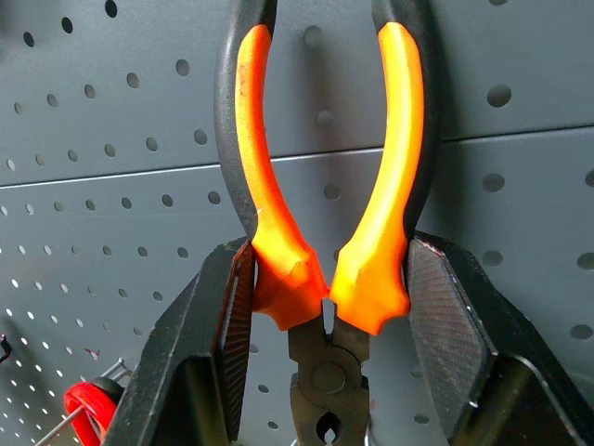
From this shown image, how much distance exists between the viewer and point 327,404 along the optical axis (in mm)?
95

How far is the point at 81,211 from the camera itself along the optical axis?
18.3 centimetres

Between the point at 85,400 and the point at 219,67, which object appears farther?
the point at 85,400

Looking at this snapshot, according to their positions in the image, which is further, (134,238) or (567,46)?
(134,238)

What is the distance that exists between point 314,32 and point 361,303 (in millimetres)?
80

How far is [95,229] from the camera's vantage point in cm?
18.4

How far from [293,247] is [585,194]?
84mm

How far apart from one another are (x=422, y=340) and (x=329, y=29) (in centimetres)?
8.9

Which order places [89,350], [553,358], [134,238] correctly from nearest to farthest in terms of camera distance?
1. [553,358]
2. [134,238]
3. [89,350]

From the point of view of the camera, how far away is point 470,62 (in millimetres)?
95

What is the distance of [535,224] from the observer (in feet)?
0.355

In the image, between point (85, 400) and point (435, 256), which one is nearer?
point (435, 256)

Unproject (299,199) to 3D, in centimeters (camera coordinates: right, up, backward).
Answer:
(0.3, 0.8, -13.7)

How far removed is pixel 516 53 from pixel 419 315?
7.1cm

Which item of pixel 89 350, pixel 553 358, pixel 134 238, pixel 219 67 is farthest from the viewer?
pixel 89 350

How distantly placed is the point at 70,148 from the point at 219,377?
15.3 cm

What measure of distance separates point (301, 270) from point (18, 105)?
17.0 centimetres

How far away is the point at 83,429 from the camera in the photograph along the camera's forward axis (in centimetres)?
18.6

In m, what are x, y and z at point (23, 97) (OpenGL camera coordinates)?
(-0.122, 0.057, -0.167)

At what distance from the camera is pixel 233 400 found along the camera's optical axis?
6.9 centimetres

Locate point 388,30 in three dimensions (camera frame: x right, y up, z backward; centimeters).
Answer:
(2.3, 4.5, -8.6)

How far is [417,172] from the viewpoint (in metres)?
0.084

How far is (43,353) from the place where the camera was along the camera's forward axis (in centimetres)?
25.5
